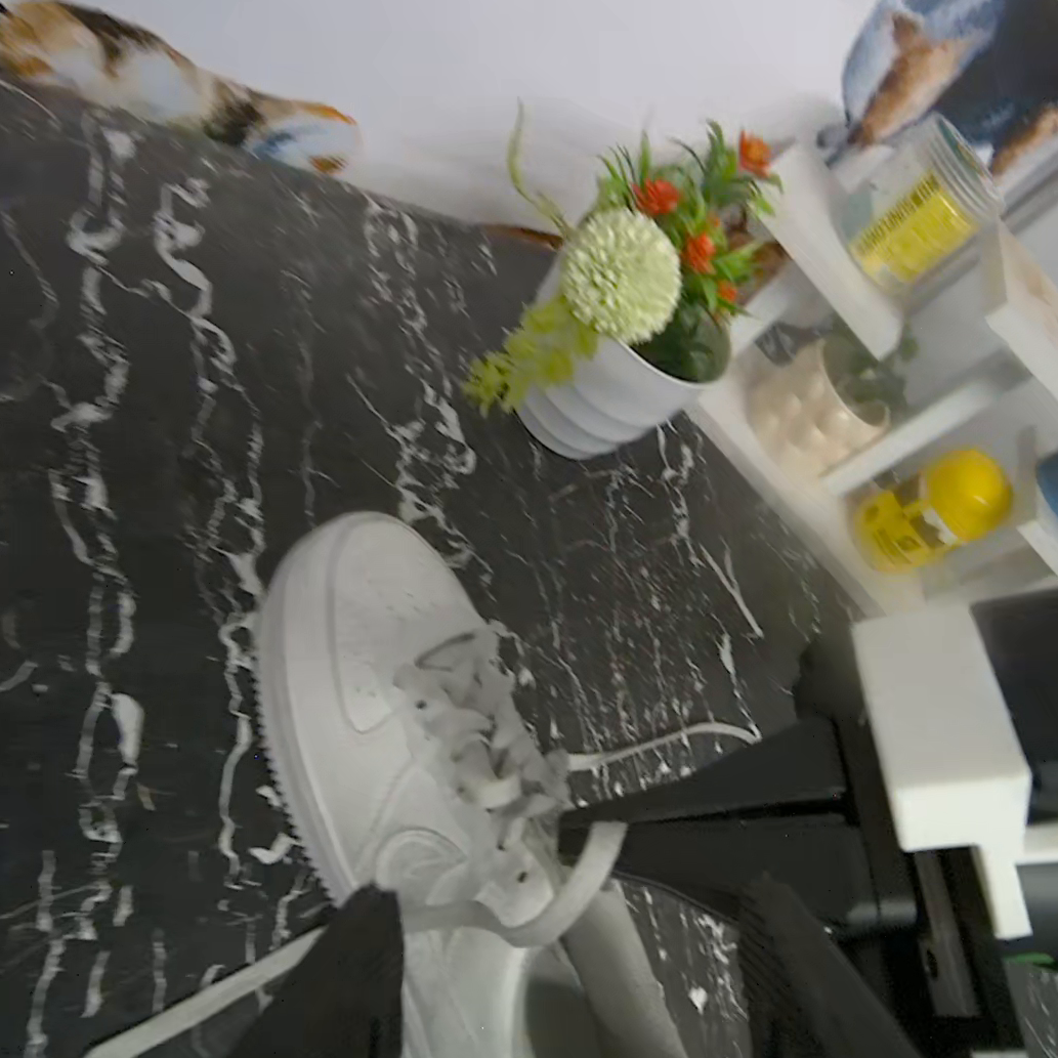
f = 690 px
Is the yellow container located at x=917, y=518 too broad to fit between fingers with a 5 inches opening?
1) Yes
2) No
2
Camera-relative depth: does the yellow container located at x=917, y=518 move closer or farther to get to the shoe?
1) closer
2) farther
1
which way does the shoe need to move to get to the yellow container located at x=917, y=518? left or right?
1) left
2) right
2
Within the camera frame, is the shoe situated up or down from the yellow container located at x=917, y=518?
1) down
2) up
1
